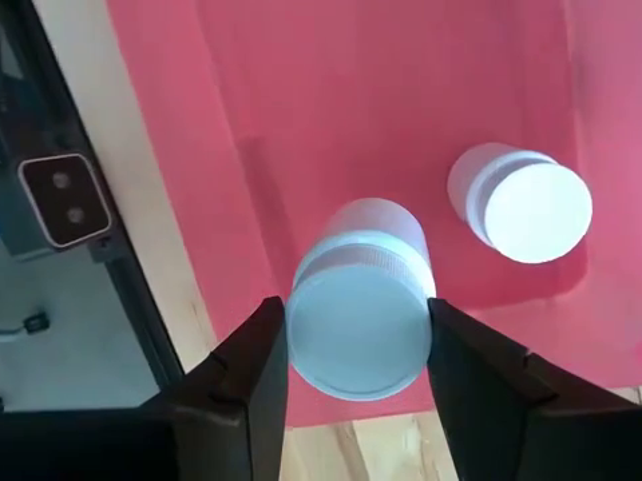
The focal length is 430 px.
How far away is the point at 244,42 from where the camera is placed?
8.44 inches

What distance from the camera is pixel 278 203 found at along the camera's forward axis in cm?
23.4

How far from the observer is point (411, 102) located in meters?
0.212

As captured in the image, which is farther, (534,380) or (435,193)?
(435,193)

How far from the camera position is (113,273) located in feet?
0.857

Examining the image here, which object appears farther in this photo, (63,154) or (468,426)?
(63,154)

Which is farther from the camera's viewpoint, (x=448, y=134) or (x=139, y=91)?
(x=448, y=134)

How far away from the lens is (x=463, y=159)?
20.6 centimetres

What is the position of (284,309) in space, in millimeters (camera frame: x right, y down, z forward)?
(-8, 16, 99)

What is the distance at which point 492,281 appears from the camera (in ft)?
0.760

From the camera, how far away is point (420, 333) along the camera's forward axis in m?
0.097

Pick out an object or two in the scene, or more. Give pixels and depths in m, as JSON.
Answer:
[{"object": "white bottle", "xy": [357, 314], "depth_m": 0.097}]

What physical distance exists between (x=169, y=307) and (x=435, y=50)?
204mm

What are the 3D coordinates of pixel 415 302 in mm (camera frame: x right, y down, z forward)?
(21, 14, 95)

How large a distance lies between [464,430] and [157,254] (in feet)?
0.704

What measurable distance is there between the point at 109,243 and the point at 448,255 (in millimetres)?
192

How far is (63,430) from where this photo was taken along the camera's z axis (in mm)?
35

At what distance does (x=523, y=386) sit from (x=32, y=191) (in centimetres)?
21.2
